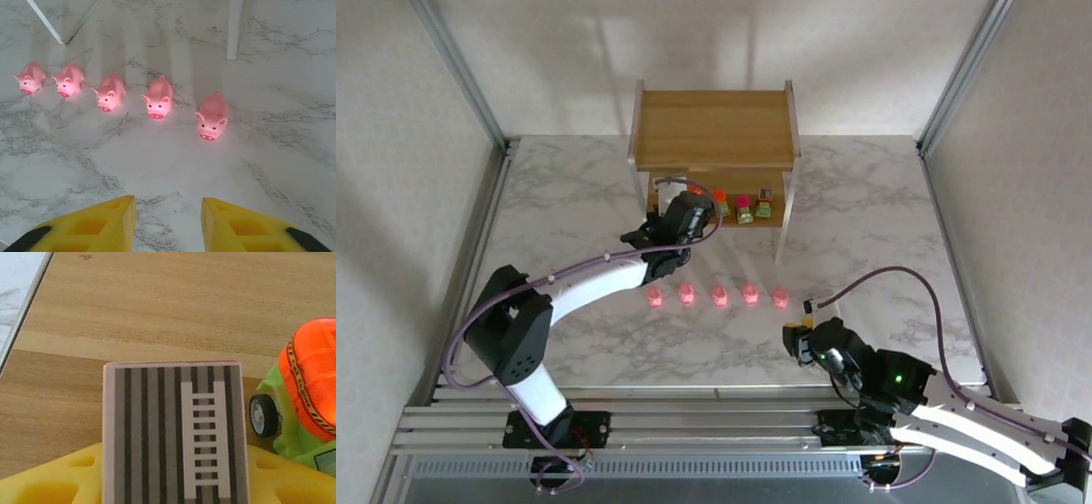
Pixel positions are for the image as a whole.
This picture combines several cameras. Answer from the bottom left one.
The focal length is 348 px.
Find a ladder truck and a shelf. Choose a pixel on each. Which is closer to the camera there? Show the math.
Ladder truck: pixel (175, 443), depth ≈ 6.5 cm
Shelf: pixel (245, 261), depth ≈ 14.9 cm
Depths: 6.5 < 14.9
Closer to the camera: ladder truck
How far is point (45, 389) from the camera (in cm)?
11.2
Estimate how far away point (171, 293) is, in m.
0.137
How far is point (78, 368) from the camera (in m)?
0.117
